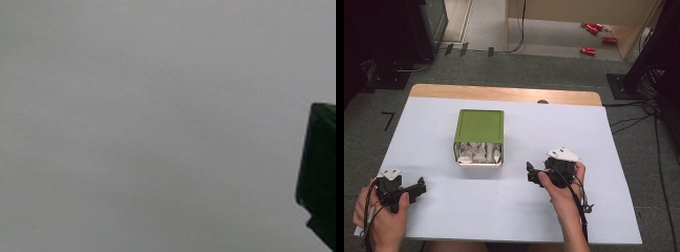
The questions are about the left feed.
<question>Please tell me the depth of the spot at pixel column 129, row 93 as seen from the camera. Give it in mm.</question>
<answer>212mm</answer>
<question>Depth-wise, which is further back, the spot at pixel column 335, row 41 or the spot at pixel column 120, row 118?</question>
<answer>the spot at pixel column 335, row 41</answer>
<question>Please tell me the depth of the spot at pixel column 208, row 34 as seen from the camera. Give it in mm.</question>
<answer>233mm</answer>
